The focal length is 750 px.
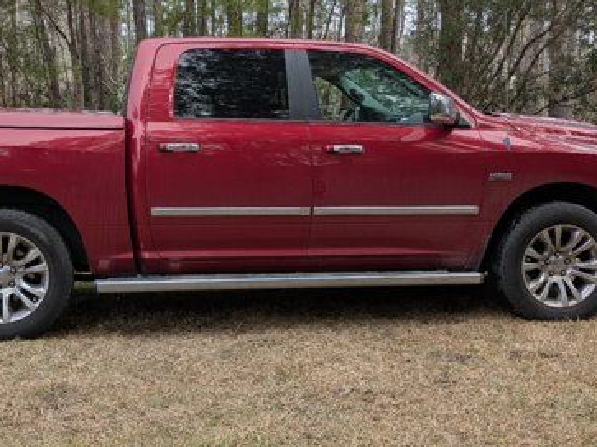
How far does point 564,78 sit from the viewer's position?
11.3 m

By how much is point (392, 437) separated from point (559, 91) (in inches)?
363

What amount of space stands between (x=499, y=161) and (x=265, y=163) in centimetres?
151

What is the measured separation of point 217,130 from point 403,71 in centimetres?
132

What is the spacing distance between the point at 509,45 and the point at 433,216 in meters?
6.85

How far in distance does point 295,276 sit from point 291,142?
842 mm

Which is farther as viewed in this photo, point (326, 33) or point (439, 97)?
point (326, 33)

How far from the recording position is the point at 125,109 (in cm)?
462

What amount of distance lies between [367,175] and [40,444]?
2.55 metres

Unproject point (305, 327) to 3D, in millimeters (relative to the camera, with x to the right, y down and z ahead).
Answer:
(37, 670, 4899)

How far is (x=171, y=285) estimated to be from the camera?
454 cm

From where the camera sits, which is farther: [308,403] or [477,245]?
[477,245]

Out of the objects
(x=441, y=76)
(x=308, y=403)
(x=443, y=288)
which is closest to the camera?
(x=308, y=403)

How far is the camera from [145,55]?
474cm

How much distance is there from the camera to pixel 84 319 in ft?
16.9

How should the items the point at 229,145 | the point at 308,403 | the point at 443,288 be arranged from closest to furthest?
the point at 308,403, the point at 229,145, the point at 443,288

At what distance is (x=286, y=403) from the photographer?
3.57m

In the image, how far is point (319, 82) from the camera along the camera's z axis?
16.2ft

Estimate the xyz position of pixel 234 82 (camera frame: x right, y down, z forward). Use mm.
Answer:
(-409, -894, 4735)

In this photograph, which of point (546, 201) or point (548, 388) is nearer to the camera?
point (548, 388)

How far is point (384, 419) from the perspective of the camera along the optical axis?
340 centimetres

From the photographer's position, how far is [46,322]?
4.50 metres

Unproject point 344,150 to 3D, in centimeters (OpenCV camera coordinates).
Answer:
(28, -46, 471)
